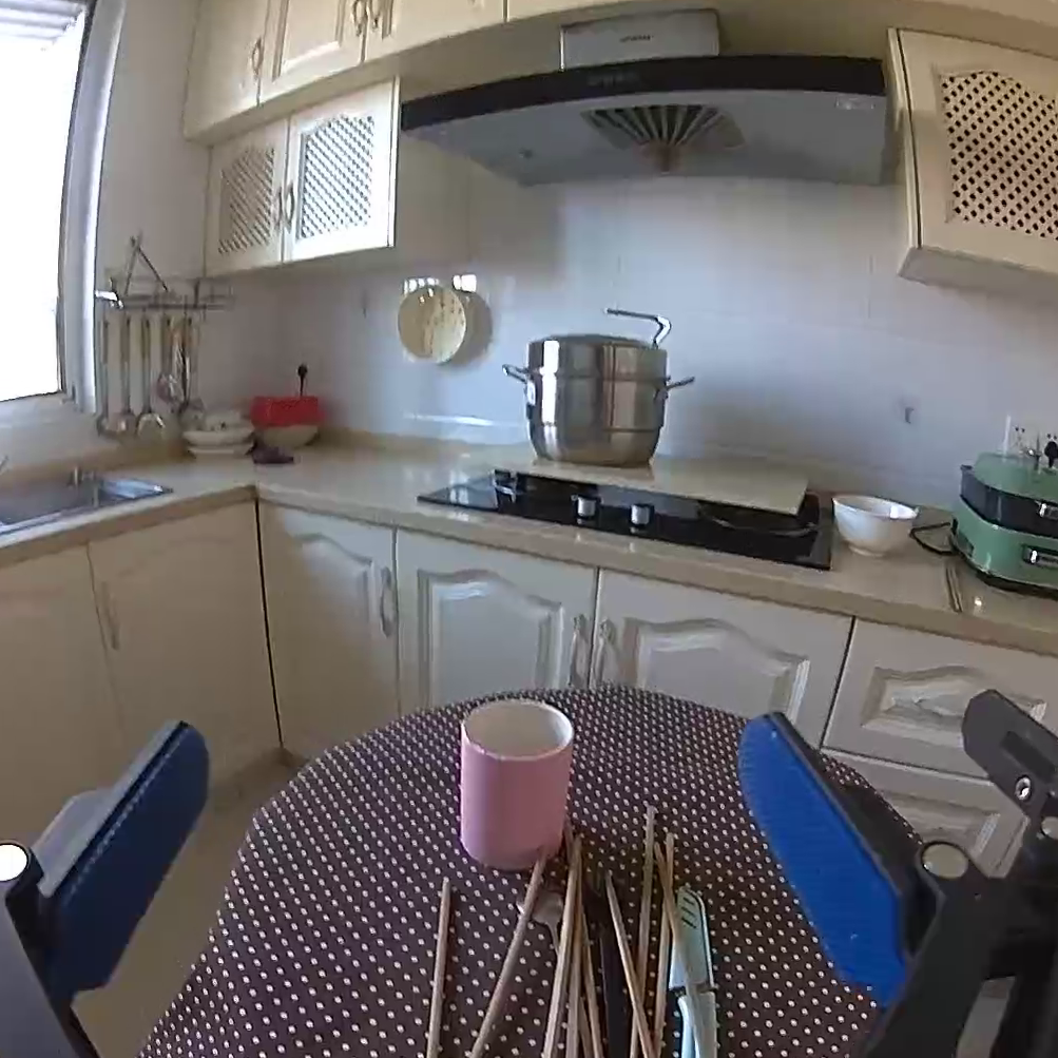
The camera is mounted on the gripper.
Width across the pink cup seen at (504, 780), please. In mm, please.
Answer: Looks like 78 millimetres.
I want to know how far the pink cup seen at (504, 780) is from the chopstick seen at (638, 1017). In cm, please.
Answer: Close to 18.8 centimetres.
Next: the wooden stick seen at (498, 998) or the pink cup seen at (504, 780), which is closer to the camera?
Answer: The wooden stick is nearer the lens.
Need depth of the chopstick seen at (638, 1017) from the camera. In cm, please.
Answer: Its depth is about 30.2 centimetres.
